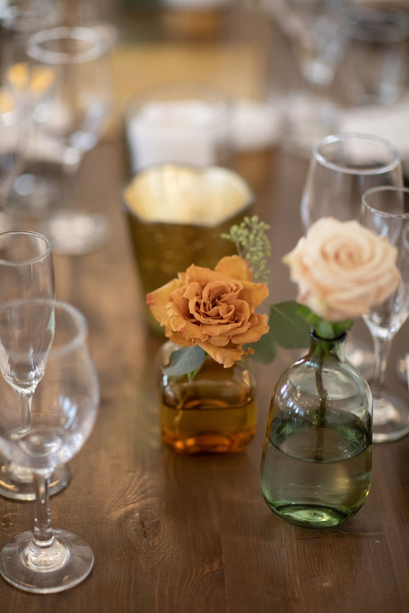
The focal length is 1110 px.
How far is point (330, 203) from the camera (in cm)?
93.0
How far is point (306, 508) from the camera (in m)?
0.766
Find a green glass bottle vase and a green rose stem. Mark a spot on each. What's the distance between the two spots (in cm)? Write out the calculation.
Green glass bottle vase: pixel (317, 439), depth ~ 74.6 cm
Green rose stem: pixel (322, 397), depth ~ 74.1 cm
Offset across the image ~ 2.9 cm
Depth offset = 74.6 - 74.1 = 0.5 cm
Straight-line distance = sqrt(offset across the image**2 + depth offset**2) = sqrt(2.9**2 + 0.5**2) = 2.9 cm
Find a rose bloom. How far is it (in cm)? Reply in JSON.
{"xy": [212, 309], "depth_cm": 73.4}
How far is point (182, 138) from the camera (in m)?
1.093
